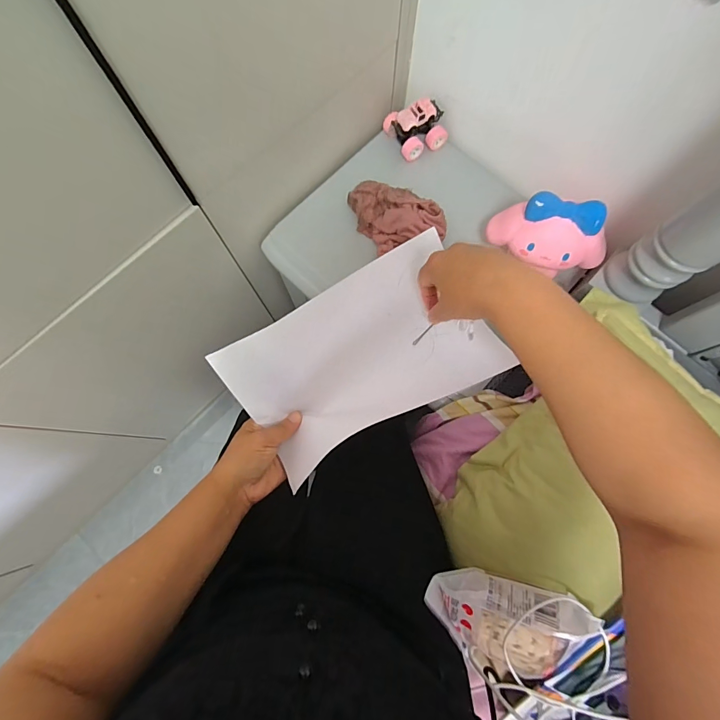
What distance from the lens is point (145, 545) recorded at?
1.151ft

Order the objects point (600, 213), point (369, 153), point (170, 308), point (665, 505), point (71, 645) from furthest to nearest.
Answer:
1. point (170, 308)
2. point (369, 153)
3. point (600, 213)
4. point (71, 645)
5. point (665, 505)

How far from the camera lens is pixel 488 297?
0.312 metres

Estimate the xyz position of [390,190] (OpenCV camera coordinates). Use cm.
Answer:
(5.2, -29.1, 64.8)

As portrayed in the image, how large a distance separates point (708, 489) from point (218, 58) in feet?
1.928

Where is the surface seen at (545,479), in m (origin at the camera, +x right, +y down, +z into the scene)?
(0.212, 0.136, 0.430)

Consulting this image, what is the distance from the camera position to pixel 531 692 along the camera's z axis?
431 mm

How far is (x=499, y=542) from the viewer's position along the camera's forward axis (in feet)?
1.473

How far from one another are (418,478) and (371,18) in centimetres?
64.3

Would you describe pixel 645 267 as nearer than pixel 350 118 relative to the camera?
Yes

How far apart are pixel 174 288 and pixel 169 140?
36.2cm

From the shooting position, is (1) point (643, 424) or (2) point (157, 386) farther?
(2) point (157, 386)

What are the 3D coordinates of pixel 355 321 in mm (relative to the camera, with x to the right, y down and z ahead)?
(-5, -44, 433)

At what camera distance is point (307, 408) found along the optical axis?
1.484ft

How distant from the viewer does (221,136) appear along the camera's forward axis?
1.605 ft

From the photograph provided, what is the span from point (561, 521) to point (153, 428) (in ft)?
3.086

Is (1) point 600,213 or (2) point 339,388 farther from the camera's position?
(1) point 600,213

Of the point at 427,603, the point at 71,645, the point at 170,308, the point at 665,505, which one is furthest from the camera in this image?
the point at 170,308

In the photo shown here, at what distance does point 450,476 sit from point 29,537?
0.974 meters

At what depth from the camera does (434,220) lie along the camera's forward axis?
0.616 metres

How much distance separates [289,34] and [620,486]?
59.3cm

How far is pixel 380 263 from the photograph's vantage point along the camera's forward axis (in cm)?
42.9

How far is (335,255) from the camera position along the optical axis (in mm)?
666
